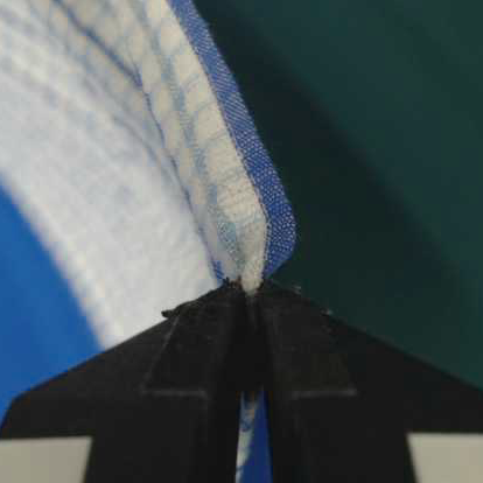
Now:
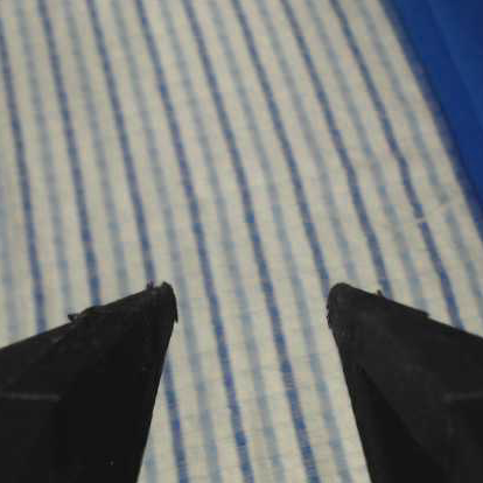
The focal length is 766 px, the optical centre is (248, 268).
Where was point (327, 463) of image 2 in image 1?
out of view
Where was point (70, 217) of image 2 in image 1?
out of view
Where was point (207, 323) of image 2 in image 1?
out of view
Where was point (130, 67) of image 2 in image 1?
out of view
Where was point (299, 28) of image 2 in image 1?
out of view
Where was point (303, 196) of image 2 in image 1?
out of view
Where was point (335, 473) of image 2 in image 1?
out of view
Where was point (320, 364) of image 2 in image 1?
out of view
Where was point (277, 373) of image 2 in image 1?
out of view
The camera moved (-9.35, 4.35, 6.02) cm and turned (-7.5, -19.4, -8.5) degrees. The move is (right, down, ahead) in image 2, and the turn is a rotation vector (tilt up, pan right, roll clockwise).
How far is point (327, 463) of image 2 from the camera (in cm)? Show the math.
Match in image 1: out of view, so can't triangulate
Depth by eye ≈ 33.3 cm
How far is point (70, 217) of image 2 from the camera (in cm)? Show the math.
Match in image 1: out of view, so can't triangulate
Depth by eye ≈ 38.7 cm
